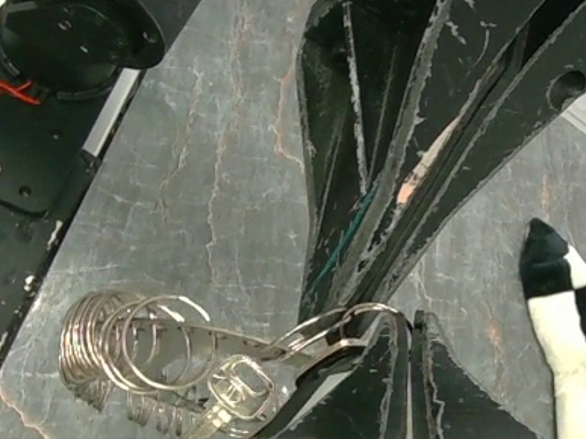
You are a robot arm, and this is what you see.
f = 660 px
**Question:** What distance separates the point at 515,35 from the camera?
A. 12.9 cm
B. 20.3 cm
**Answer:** A.

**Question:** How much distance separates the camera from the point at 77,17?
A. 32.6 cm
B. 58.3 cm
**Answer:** A.

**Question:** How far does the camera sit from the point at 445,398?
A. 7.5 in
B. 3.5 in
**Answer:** B.

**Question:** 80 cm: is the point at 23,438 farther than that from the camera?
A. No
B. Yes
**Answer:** A.

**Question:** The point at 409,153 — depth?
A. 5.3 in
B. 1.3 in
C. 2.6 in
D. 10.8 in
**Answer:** A.

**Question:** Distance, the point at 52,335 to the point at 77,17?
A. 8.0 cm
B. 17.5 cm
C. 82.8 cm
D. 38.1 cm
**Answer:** B.

